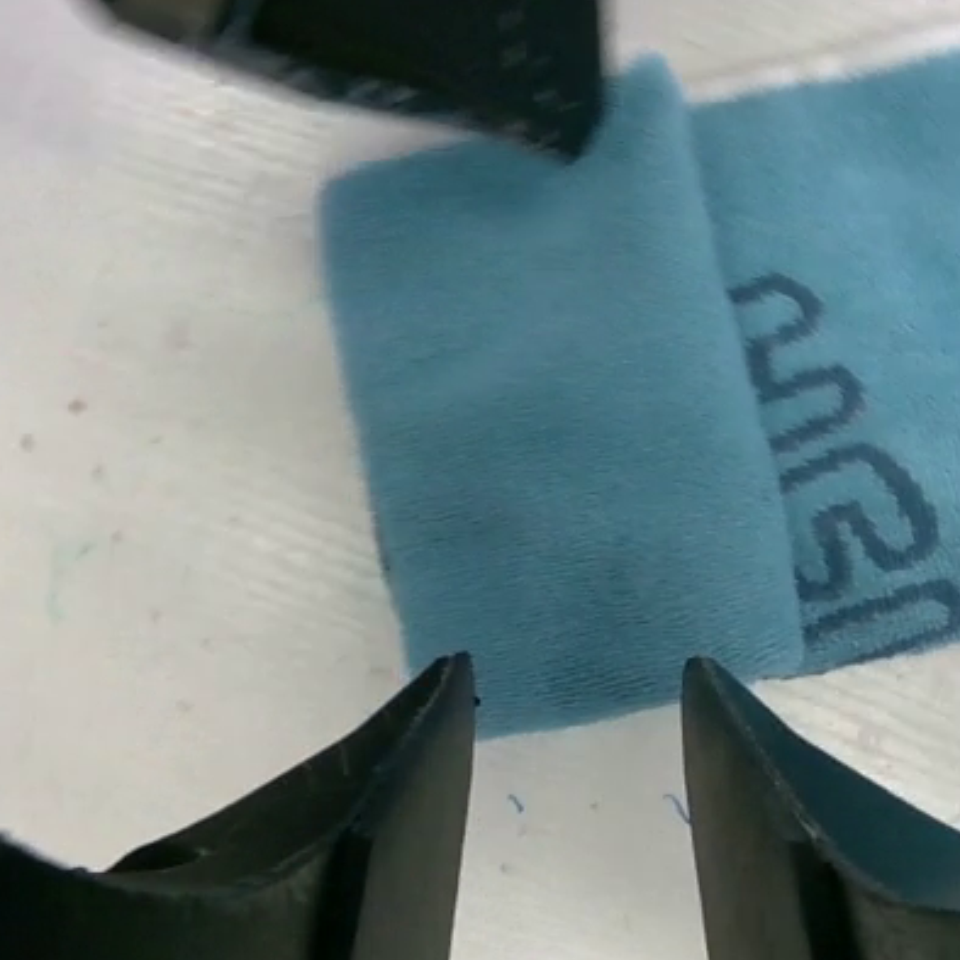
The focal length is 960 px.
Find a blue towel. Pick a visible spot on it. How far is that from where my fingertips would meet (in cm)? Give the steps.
Where the fingertips would meet: at (575, 681), depth ≈ 14.9 cm
Blue towel: at (914, 356), depth ≈ 19.7 cm
Ahead = object depth − fingertip depth = 19.7 − 14.9 = 4.8 cm
Right of the fingertips ≈ 6.9 cm
Down from the fingertips ≈ -6.1 cm
Straight-line distance = √(ahead² + right² + down²) = √(4.8² + 6.9² + (-6.1)²) = 10.4 cm
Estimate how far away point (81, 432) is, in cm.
22.5
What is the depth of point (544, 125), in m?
0.14
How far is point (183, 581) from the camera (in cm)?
23.1
